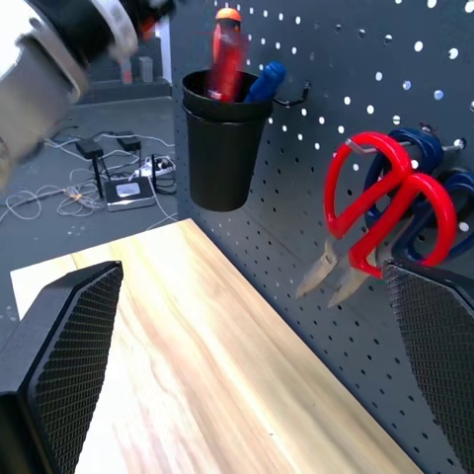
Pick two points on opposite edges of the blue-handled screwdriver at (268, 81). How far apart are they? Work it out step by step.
Actual span ≈ 3.3 cm
Edge pixels: (256, 102), (279, 63)
Apparent span = √((279 - 256)² + (102 - 63)²) = 45 px
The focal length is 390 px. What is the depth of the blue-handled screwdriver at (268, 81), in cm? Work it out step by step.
Distance from the camera = focal length · actual span / apparent span = 390 · 3.3 / 45 = 28.6 cm
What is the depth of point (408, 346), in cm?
9.4
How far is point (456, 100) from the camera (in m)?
0.221
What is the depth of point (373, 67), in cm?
26.3
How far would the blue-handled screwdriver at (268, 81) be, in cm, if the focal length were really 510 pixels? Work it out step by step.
Distance from the camera = focal length · actual span / apparent span = 510 · 3.3 / 45 = 37.4 cm
